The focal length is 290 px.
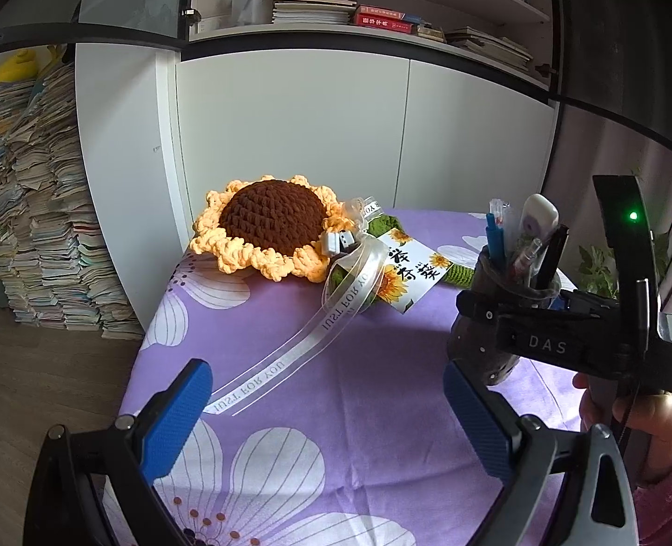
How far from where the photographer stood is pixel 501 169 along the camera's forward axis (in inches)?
27.50

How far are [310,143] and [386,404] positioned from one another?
56.8cm

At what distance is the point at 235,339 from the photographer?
24.5 cm

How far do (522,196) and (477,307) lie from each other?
824 millimetres

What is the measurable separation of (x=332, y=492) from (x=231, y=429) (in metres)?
0.083

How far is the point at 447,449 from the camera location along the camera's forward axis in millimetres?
167

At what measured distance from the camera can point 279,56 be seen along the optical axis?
1.528ft

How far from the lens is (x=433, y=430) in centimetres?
18.1

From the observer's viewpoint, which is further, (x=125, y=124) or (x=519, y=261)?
(x=125, y=124)

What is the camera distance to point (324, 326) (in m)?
0.252

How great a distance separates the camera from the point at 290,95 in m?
0.524

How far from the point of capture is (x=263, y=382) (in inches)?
8.27

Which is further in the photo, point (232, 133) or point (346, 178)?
point (346, 178)

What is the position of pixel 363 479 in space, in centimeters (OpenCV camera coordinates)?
(1.9, 13.5, 15.0)

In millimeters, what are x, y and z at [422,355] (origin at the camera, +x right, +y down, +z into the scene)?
(78, 74, 242)

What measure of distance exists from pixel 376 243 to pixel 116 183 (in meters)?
0.609

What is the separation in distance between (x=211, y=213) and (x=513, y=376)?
38.1cm

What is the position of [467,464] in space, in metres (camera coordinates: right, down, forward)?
(0.096, 0.137, 0.155)

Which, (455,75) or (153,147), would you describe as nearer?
(153,147)

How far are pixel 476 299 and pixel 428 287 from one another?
0.339 feet

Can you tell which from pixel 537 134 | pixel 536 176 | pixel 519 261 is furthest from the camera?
pixel 536 176

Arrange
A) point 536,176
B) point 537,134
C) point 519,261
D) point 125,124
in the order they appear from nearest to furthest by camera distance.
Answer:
point 519,261, point 125,124, point 537,134, point 536,176

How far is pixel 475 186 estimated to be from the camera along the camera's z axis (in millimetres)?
723
